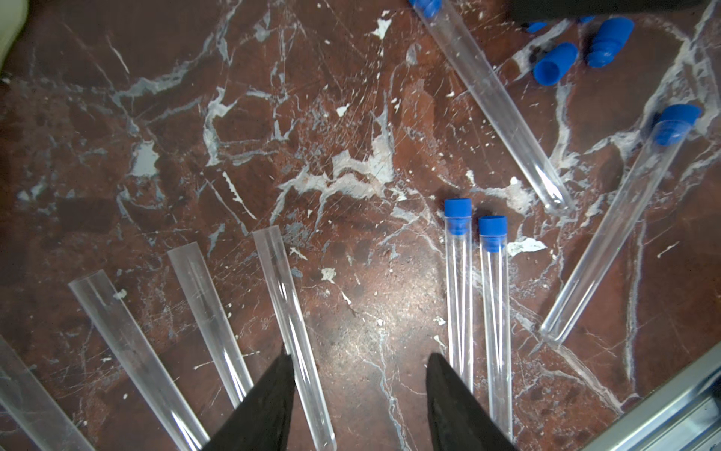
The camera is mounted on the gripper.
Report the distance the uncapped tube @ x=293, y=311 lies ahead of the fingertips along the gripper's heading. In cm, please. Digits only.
6.0
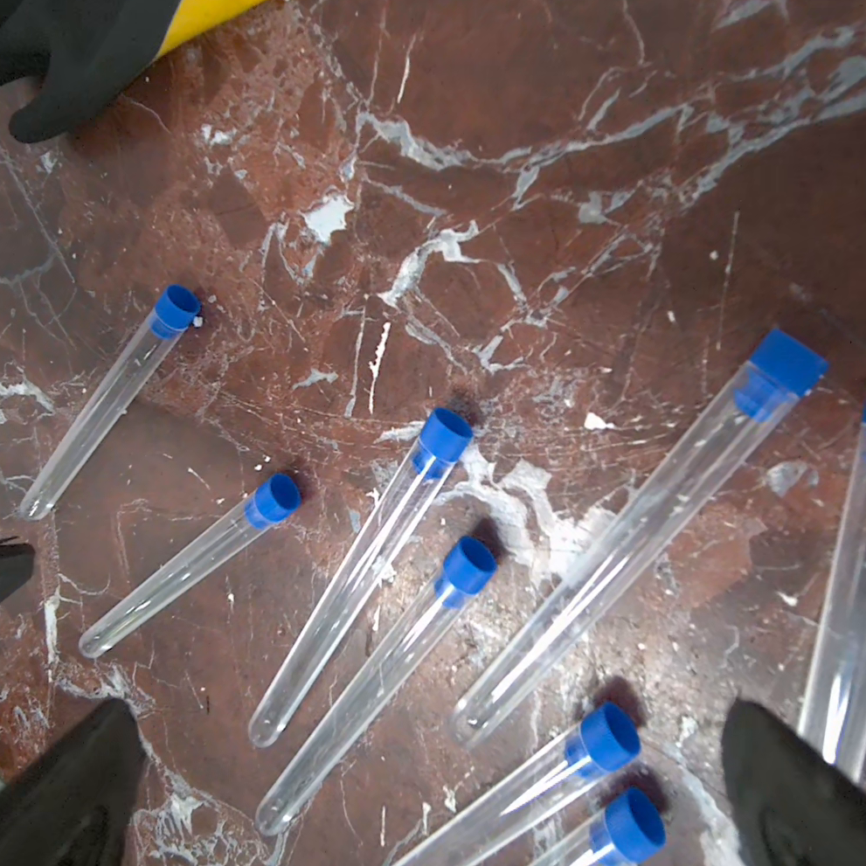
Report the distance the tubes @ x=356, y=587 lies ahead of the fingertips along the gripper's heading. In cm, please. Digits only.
10.7
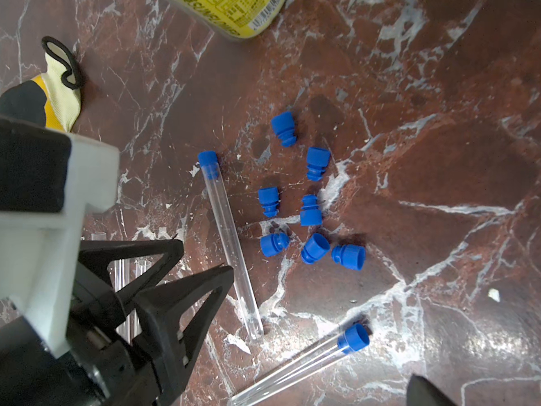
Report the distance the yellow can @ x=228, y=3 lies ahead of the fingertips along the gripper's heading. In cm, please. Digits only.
15.4
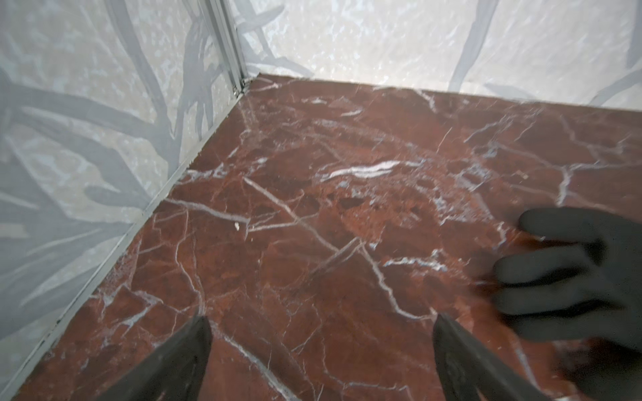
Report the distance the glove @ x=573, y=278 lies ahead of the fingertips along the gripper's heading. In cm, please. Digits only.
5.8
